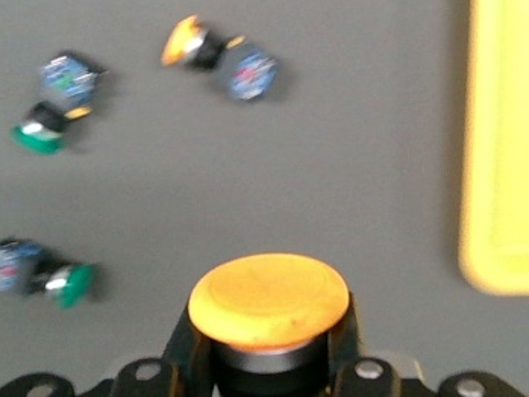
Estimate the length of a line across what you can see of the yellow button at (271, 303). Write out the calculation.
Physical span ≈ 3.9 cm
Edge pixels: (188, 303), (349, 303)
Span in the image = 349 - 188 = 161 px
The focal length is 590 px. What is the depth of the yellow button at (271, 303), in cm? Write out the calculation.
Distance = focal length × physical span / span in the image = 590 × 3.9 / 161 = 14.3 cm
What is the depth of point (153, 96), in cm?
47.7
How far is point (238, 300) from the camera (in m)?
0.14
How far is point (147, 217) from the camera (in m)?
0.50
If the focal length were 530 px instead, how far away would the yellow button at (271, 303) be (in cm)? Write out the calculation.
Distance = focal length × physical span / span in the image = 530 × 3.9 / 161 = 12.8 cm
